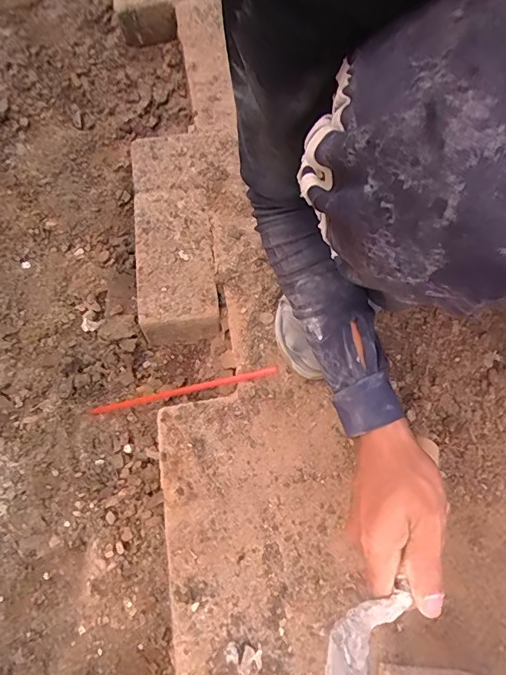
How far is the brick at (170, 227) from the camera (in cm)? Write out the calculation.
Edges: (163, 136), (180, 344)
Physical size ≈ 30.0 cm
Apparent size = √((180 − 163)² + (344 − 136)²) = 209 px
Focal length ≈ 440 px
Distance from the camera = focal length × physical size / apparent size = 440 × 30.0 / 209 = 63.2 cm
